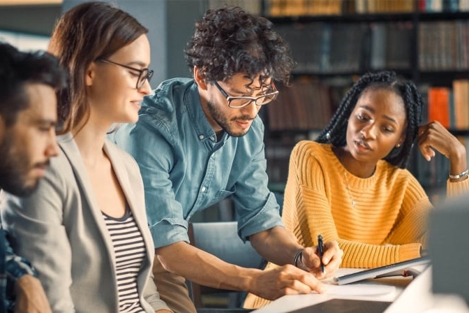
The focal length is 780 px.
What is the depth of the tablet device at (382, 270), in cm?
192.0
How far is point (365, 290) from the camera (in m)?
1.821
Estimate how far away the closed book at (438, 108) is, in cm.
435.5
